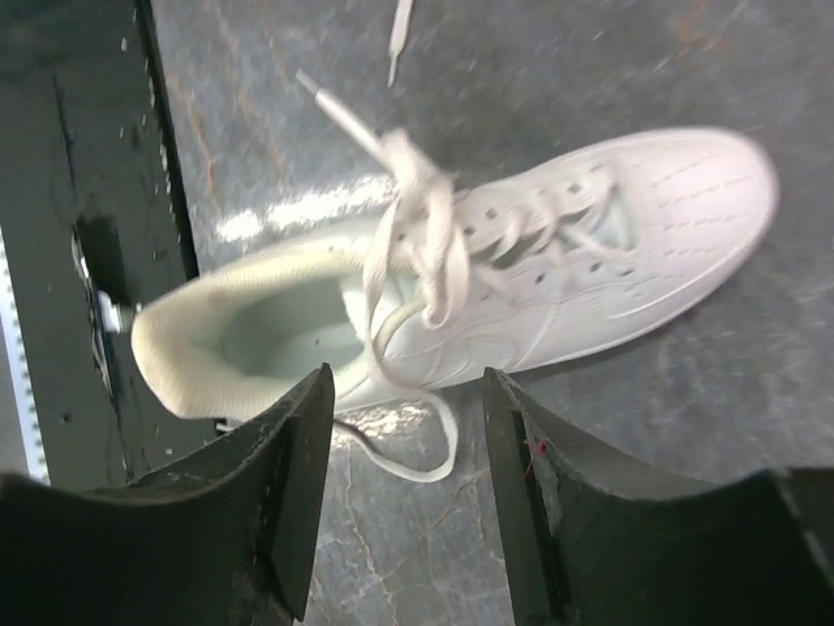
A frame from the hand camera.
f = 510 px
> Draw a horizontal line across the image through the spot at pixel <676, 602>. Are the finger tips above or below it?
above
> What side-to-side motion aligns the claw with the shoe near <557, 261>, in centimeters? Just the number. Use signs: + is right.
+5.9
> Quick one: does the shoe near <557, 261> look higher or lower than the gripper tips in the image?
higher
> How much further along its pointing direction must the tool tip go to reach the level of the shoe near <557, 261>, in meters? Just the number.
0.066
